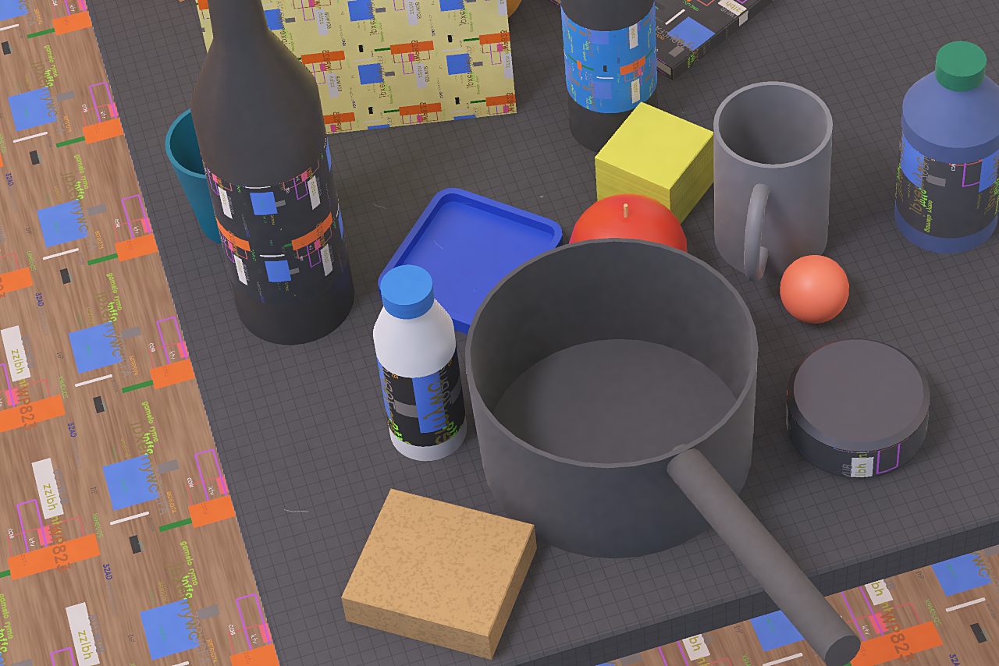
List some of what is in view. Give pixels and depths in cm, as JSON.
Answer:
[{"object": "box", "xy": [440, 573], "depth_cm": 149.4}, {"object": "pot", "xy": [628, 394], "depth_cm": 159.3}]

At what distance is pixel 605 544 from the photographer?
1.51m

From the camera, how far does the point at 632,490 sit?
1467mm

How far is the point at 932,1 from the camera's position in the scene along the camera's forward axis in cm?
179.3

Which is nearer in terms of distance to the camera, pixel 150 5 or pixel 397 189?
pixel 397 189

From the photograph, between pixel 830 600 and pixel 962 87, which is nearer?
pixel 962 87

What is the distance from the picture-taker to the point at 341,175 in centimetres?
172.9

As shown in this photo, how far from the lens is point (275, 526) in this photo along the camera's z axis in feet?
5.10

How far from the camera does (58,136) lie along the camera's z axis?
3.08 m

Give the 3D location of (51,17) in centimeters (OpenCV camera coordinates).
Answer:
(-55.5, -39.1, 320.5)

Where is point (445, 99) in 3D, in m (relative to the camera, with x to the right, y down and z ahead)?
(-0.036, -0.157, 1.737)

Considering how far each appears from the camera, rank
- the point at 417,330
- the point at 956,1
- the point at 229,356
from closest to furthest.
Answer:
the point at 417,330, the point at 229,356, the point at 956,1

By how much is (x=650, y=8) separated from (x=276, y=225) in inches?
11.21

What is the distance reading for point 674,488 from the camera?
1.48 metres

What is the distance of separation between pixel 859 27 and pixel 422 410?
1.510ft

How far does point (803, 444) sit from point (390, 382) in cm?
24.9

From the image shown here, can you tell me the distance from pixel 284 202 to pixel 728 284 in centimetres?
26.8

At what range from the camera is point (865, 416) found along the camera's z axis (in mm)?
1532
